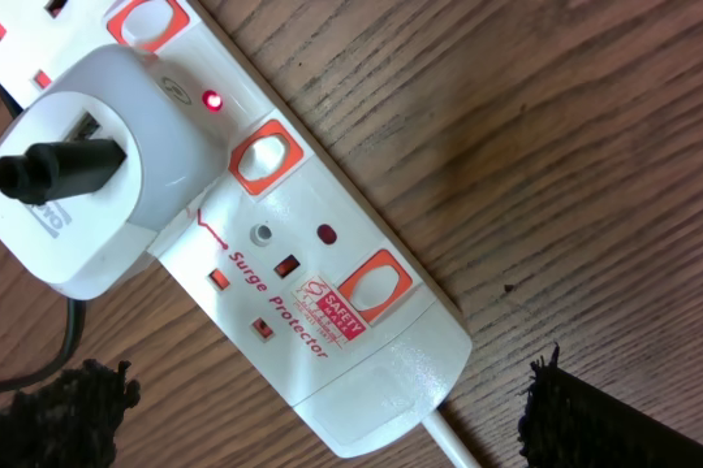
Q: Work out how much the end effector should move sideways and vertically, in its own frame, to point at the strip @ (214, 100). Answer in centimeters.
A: Move 3.6 centimeters left and 5.4 centimeters up.
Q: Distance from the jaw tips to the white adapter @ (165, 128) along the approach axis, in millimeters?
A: Roughly 32 millimeters ahead of the tips.
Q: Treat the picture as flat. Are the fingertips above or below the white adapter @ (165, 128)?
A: The fingertips appear below the white adapter @ (165, 128) in the picture.
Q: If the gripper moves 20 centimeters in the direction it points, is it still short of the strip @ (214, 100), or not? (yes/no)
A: No
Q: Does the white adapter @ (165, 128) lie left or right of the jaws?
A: Easy: left.
